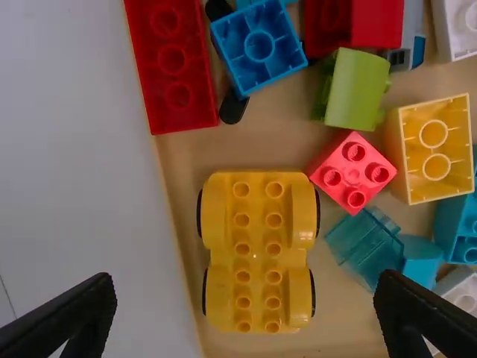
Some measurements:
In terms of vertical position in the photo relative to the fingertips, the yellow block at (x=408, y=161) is further up.
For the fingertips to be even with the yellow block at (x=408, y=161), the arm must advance 7 centimeters.
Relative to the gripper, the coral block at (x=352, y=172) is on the right.
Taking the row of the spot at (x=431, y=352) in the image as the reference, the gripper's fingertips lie above it.
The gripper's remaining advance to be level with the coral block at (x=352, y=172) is 6 centimeters.
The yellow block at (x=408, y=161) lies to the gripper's right.
